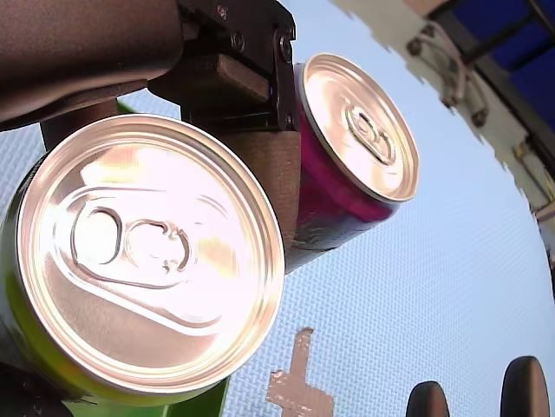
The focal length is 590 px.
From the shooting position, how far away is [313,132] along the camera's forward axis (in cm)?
16.5

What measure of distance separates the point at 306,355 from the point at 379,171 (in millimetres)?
180

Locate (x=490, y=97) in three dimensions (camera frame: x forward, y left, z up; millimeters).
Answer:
(2449, -1196, 664)

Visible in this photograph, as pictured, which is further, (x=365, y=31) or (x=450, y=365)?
(x=365, y=31)

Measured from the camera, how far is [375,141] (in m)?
0.181

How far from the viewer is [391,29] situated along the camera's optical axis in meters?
2.088

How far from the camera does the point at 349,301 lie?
37.4 cm

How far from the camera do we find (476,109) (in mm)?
2184

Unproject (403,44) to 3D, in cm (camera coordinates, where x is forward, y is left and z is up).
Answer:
(210.1, -64.8, 76.1)

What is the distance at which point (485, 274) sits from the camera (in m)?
0.519

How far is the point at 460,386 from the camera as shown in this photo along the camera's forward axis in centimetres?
42.0

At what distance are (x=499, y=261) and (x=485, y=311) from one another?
3.59 inches

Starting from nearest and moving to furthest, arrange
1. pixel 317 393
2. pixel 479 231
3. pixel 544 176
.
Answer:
pixel 317 393
pixel 479 231
pixel 544 176

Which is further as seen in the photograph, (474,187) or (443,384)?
(474,187)

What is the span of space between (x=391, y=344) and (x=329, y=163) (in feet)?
0.821

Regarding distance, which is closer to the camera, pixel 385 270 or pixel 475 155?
pixel 385 270

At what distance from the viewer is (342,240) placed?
192 millimetres

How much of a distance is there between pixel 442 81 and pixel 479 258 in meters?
1.849

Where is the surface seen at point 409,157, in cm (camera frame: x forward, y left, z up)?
(19.2, -5.9, 2.7)

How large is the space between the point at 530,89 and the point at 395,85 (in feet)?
8.048

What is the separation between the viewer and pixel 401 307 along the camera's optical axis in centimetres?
40.8

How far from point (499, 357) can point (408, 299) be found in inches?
6.03

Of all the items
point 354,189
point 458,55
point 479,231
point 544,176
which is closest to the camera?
point 354,189
